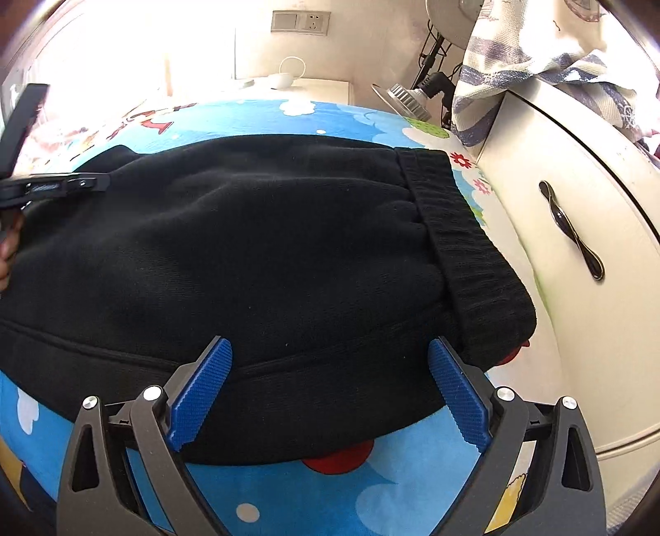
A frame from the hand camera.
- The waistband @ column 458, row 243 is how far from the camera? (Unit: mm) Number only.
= 128
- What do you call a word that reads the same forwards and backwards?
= It is called a palindrome.
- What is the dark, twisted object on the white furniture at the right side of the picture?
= a cabinet handle
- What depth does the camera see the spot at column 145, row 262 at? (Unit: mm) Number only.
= 120
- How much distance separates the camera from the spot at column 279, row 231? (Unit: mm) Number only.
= 130
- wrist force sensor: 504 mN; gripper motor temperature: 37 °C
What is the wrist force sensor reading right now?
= The wrist force sensor reads 504 mN.
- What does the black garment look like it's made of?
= It looks like soft knitted fabric, similar to sweatshirt material.
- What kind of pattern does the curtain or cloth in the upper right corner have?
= It has a plaid-like pattern of crossing grey-blue and beige bands on a pale background.
